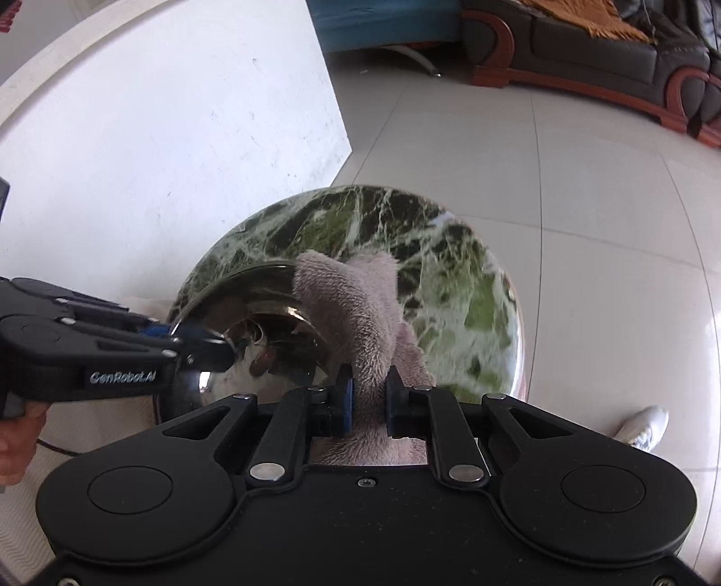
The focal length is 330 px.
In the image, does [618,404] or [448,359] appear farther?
[618,404]

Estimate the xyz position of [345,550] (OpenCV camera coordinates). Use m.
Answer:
(-0.003, 0.037, 0.038)

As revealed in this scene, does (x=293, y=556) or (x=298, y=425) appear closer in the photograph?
(x=293, y=556)

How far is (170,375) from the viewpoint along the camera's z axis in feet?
0.44

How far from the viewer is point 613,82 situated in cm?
102.0

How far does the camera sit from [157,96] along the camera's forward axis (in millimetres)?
448

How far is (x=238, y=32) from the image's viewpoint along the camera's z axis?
557mm

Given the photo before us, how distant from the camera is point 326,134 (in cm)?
103.4

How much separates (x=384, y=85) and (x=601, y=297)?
1.46 meters

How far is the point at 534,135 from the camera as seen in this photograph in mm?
1114

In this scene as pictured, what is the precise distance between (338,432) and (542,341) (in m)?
0.76

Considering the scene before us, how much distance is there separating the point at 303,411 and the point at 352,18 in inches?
76.87

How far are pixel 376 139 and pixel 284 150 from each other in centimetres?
53.0

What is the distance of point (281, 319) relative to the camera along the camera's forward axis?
0.580 ft

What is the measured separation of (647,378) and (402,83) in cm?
167.8

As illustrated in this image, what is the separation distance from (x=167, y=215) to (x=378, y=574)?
675 millimetres

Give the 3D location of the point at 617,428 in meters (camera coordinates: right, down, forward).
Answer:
(0.577, 0.311, 0.563)

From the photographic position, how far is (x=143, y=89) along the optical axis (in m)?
0.41

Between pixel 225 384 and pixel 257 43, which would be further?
pixel 257 43

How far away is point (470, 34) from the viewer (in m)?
1.18

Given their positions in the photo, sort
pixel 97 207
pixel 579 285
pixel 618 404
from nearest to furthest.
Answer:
pixel 97 207 → pixel 618 404 → pixel 579 285

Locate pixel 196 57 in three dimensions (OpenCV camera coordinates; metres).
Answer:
(-0.340, -0.475, 0.488)

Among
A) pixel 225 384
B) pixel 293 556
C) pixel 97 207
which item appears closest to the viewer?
pixel 293 556
